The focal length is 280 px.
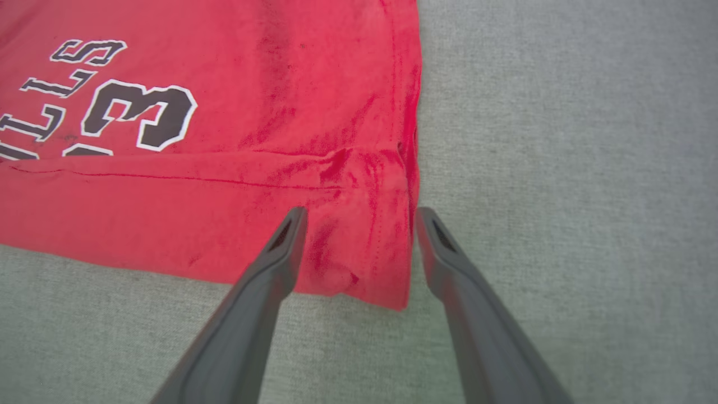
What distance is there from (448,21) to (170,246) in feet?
0.707

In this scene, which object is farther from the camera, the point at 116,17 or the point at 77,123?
the point at 116,17

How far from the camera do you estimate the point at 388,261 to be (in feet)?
0.422

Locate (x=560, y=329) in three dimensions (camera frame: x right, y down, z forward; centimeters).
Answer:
(9.2, 5.9, 12.0)

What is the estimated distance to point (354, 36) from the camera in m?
0.171

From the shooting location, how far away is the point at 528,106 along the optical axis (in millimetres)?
151

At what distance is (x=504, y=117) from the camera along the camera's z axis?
15.0 cm

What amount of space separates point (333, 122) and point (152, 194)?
0.109 meters

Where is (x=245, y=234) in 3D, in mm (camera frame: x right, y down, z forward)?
(-58, 19, 142)

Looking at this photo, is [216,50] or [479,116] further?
[216,50]

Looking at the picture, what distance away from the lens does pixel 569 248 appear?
0.128 metres

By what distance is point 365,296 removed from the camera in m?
0.128

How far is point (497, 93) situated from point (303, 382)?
0.596ft

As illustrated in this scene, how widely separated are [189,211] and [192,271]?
0.105 feet

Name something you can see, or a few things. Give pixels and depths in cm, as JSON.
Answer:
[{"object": "garment", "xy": [225, 139], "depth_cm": 15.7}]

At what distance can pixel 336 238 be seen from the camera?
13.6 centimetres

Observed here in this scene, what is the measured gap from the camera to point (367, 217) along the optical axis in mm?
136

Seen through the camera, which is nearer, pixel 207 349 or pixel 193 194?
pixel 207 349
